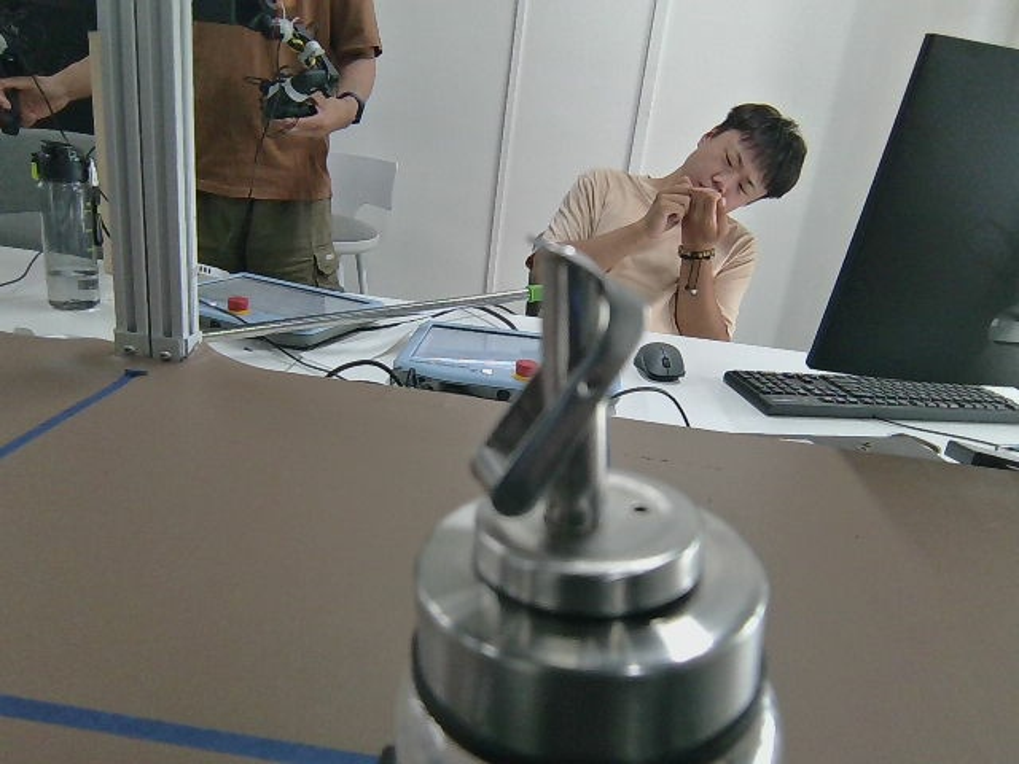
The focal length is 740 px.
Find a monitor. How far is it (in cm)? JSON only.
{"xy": [921, 309], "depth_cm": 72.2}
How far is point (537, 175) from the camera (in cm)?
246.3
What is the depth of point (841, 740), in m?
0.328
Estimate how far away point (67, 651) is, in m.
0.325
